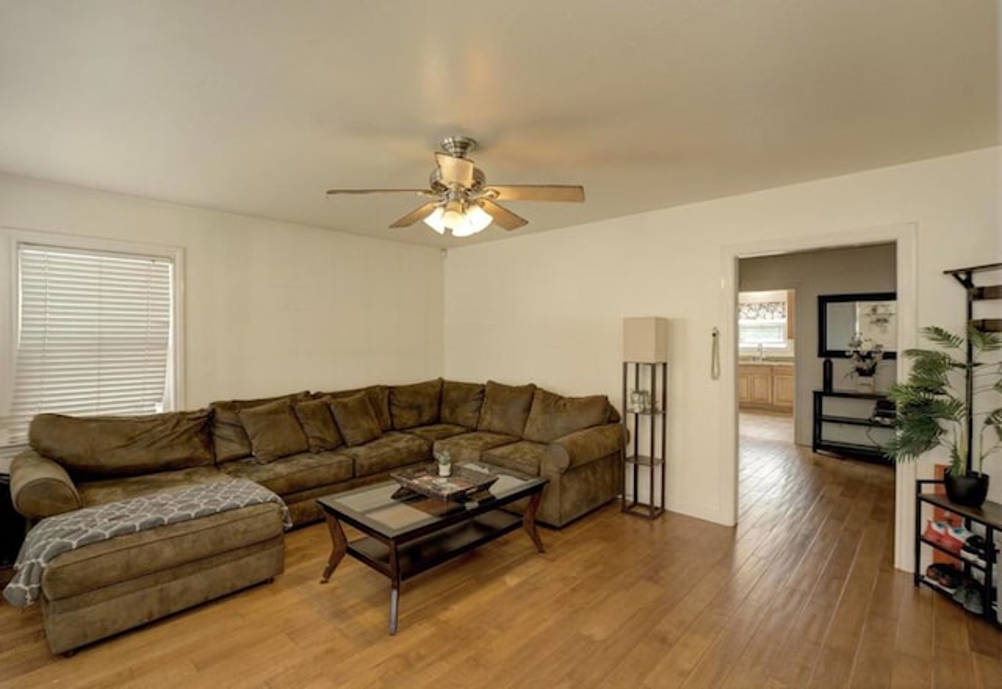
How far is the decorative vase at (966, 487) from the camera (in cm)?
252.5
